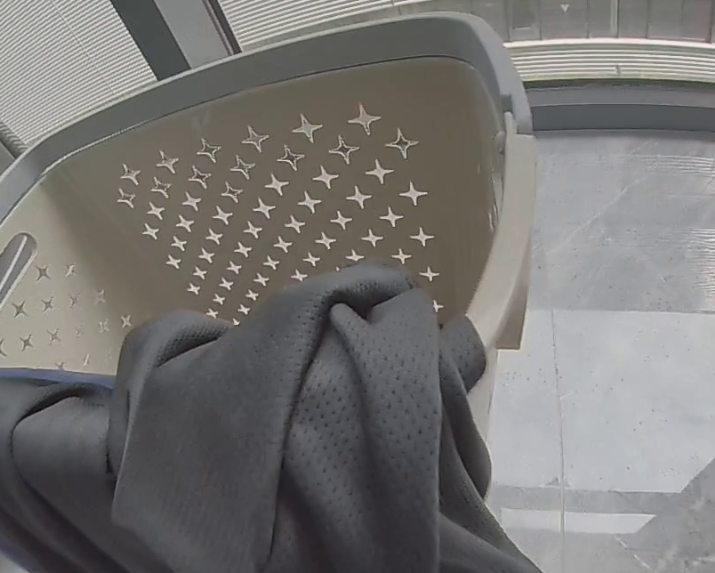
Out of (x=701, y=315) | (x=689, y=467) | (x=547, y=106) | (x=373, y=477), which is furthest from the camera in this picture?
(x=547, y=106)

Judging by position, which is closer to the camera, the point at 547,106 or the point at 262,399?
the point at 262,399

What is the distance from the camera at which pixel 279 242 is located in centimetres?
40.9

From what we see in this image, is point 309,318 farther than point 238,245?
No

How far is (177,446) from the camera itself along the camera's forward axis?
95mm

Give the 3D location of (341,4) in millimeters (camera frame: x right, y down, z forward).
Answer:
(-22, -483, 770)

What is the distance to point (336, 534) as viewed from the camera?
3.04 inches

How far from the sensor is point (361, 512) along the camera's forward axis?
0.252ft

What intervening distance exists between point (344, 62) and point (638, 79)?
738mm

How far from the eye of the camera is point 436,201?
0.332m

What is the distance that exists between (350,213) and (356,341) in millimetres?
287

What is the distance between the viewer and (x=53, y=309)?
1.188 feet

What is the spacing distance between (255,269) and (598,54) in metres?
0.720

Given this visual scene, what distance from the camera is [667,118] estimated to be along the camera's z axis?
2.365 ft

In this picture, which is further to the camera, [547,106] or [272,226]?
[547,106]

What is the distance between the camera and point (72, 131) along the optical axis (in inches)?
13.51

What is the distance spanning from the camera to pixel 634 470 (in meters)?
0.380

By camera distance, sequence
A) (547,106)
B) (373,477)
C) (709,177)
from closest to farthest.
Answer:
1. (373,477)
2. (709,177)
3. (547,106)

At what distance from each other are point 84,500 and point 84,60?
38.73 inches

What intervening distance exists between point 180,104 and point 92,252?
17.0 cm

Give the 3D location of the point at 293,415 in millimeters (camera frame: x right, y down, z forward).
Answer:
(-12, 24, 84)

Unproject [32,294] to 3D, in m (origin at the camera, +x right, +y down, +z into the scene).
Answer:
(-0.273, -0.008, 0.346)
